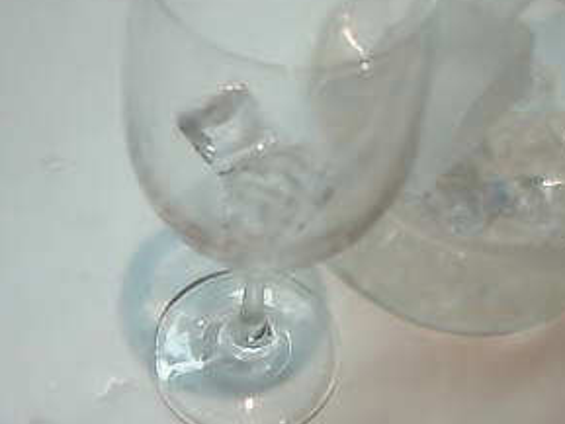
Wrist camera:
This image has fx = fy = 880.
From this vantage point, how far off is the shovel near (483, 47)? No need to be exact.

It's about 0.38 metres away.

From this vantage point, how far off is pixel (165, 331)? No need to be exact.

It's about 0.36 metres away.

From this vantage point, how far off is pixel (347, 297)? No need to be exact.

It's about 0.38 metres away.

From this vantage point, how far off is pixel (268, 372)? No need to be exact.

It's about 0.35 metres away.

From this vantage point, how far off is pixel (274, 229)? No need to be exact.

It's about 0.23 metres away.

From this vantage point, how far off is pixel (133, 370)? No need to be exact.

It's about 0.35 metres away.

